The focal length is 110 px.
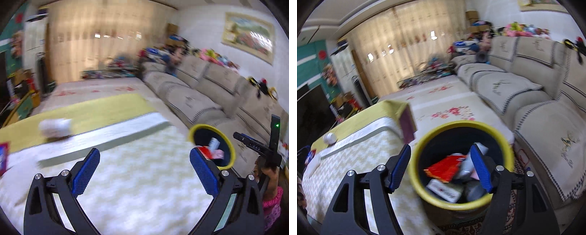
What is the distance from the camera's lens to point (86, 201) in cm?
13.1

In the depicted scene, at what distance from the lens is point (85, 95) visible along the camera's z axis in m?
1.471

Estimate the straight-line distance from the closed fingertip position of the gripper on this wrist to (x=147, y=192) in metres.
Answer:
0.103

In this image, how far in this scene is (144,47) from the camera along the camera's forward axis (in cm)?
237.0

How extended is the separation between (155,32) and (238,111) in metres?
2.522

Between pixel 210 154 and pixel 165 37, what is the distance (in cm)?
296.9

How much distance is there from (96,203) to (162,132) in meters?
0.236

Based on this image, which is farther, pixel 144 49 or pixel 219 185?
pixel 144 49

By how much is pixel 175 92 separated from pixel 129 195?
53.30 inches

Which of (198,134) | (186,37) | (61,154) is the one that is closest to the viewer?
(61,154)

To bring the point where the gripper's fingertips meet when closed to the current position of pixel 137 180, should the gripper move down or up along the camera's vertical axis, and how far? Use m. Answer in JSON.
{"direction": "down", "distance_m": 0.079}

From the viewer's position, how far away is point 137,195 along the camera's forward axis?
0.529 feet

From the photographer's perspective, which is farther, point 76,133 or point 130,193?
point 76,133

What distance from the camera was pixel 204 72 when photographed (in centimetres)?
150.1

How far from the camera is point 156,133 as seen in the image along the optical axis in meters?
0.297

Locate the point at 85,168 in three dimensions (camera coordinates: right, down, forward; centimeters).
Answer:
(-4.7, 3.9, 7.4)

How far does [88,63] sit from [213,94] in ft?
8.557

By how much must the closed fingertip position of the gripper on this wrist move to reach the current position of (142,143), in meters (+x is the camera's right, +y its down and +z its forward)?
(-0.003, 0.023, 0.132)

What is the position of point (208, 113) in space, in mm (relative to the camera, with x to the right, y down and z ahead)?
(663, -56, 983)

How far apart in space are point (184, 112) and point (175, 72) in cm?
122.3

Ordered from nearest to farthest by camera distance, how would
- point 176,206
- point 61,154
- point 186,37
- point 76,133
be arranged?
point 176,206 → point 61,154 → point 76,133 → point 186,37

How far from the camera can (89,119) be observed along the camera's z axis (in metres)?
0.286

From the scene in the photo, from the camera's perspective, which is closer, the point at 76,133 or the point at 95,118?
the point at 76,133

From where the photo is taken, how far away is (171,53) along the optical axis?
2.150 m

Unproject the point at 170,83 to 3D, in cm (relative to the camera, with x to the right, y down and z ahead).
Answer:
(38.9, -50.9, 151.4)

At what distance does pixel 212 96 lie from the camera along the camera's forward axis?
4.413 ft

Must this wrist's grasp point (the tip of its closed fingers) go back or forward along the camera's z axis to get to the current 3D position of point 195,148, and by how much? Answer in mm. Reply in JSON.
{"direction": "back", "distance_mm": 32}
